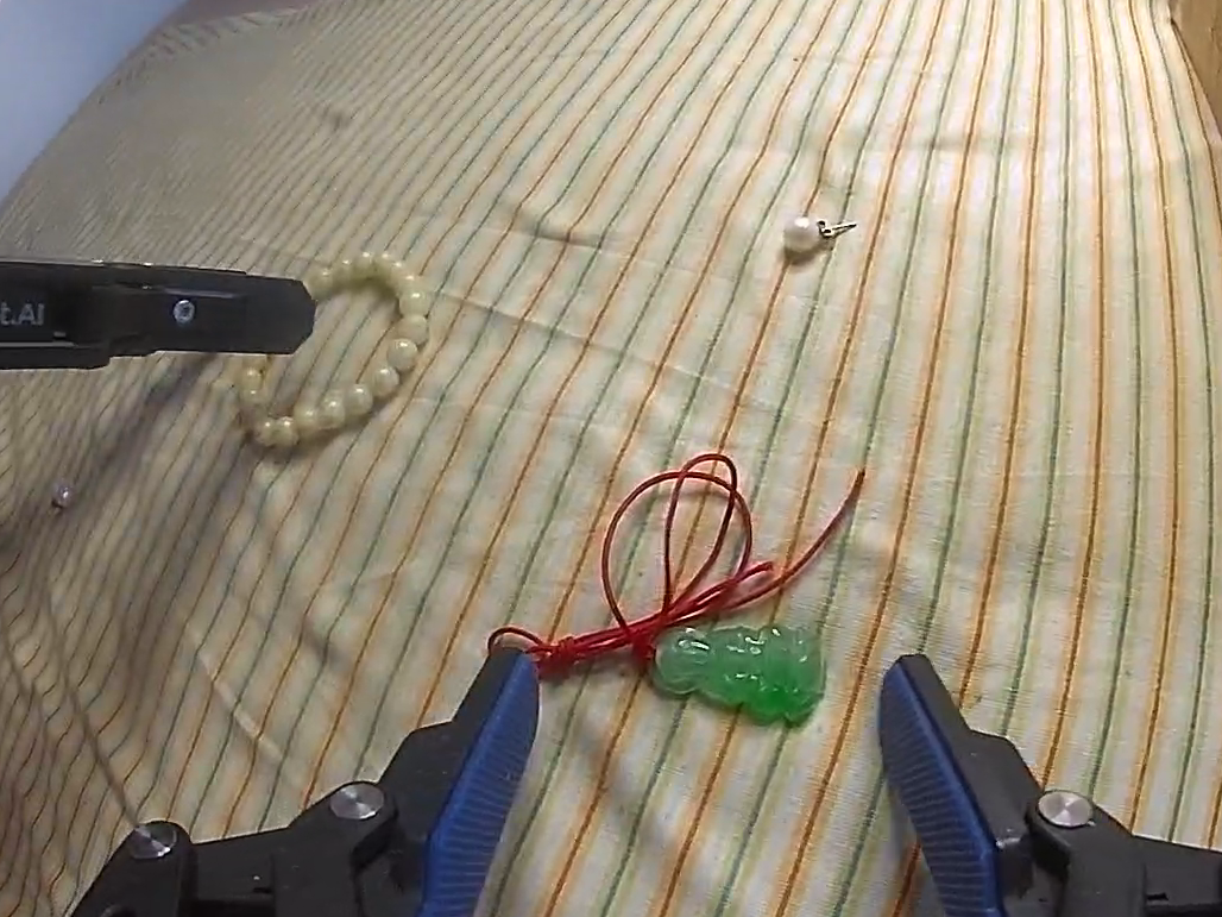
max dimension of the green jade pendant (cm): 3.0
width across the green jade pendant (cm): 1.5
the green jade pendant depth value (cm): 12.5
